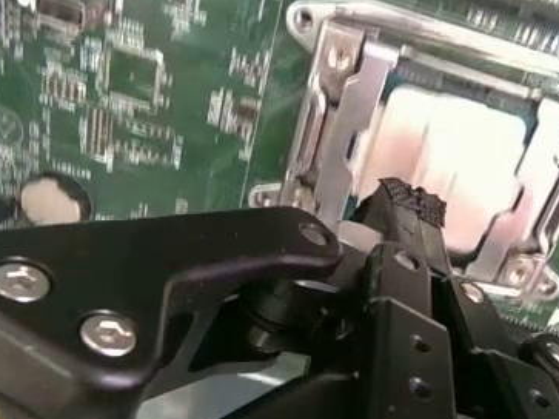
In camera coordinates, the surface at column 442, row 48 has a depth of 16.0 cm.
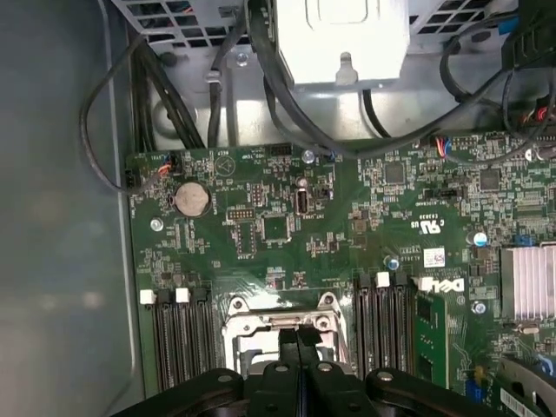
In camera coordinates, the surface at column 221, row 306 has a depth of 21.3 cm.
